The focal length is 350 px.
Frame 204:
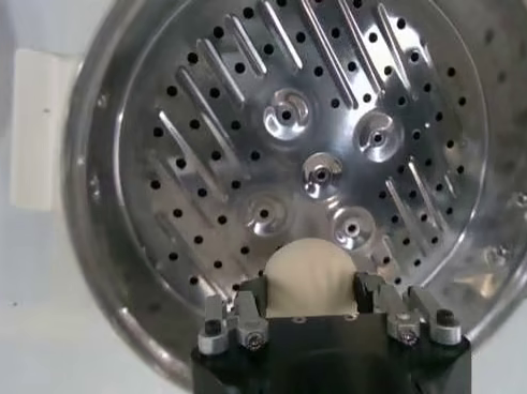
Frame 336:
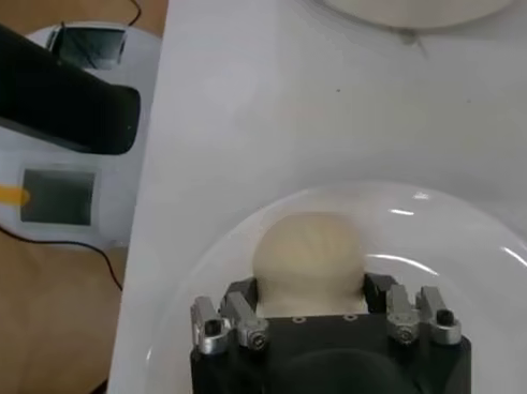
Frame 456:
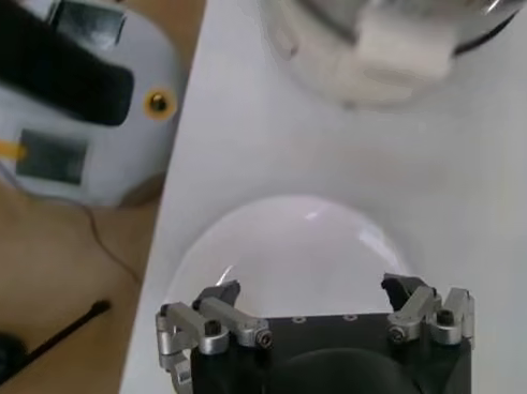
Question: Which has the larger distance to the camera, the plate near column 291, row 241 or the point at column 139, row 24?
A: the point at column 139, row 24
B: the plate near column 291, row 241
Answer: A

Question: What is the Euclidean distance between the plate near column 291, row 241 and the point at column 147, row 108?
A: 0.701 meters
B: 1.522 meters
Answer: A

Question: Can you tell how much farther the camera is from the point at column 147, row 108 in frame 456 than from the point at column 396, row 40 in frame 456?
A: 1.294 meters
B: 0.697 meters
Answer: B

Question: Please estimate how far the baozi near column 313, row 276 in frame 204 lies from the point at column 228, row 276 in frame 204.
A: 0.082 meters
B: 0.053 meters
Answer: A

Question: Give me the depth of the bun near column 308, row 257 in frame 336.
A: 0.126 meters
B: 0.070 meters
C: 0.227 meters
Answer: C

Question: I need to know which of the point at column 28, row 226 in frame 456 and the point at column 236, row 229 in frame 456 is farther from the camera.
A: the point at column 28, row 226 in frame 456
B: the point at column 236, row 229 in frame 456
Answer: A

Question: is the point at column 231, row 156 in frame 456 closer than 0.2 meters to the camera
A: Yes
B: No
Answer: B

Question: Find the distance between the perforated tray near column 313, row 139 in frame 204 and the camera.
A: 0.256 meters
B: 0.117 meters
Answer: A

